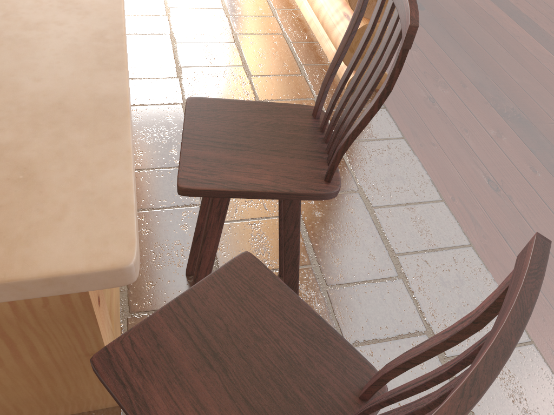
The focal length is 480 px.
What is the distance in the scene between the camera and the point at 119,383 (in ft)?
2.75

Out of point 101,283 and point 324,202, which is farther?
point 324,202

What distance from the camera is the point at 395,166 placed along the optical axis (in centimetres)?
267

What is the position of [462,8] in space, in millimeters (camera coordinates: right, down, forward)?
(1647, -1768, 4265)

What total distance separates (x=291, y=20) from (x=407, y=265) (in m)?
2.33

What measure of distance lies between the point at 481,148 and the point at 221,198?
2109 millimetres

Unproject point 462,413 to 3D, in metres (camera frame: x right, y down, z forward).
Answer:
(0.15, 0.17, 0.40)

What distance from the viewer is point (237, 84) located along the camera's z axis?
9.95 ft

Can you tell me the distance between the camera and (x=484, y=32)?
157 inches

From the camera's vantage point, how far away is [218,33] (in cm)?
344

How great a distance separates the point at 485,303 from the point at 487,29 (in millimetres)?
4072

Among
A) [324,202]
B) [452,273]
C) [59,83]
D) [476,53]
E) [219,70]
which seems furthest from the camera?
[476,53]

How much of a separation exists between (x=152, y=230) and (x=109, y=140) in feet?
5.04

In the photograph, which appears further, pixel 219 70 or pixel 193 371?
pixel 219 70

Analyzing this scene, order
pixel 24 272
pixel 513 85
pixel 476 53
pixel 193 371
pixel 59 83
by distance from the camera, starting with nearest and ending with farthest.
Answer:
pixel 24 272 < pixel 59 83 < pixel 193 371 < pixel 513 85 < pixel 476 53

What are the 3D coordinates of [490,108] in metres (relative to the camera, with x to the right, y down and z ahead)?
(1.42, -0.66, 3.20)

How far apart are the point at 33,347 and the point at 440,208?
196 cm

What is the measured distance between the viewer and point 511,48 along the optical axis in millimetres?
3851

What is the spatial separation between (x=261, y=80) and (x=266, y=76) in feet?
0.20

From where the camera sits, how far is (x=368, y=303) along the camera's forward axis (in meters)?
2.03

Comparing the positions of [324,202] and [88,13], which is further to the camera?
[324,202]

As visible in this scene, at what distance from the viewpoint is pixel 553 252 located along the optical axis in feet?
7.77

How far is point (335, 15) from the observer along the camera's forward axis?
3035 mm
